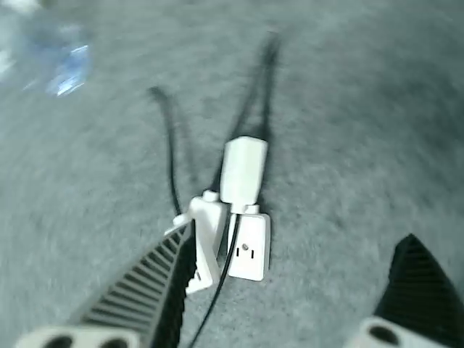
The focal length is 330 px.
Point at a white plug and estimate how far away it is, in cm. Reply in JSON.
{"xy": [244, 169], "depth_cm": 23.1}
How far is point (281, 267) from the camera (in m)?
0.255
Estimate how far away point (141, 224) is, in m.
0.299
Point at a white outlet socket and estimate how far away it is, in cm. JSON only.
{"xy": [250, 247], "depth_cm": 23.8}
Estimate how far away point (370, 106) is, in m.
0.225
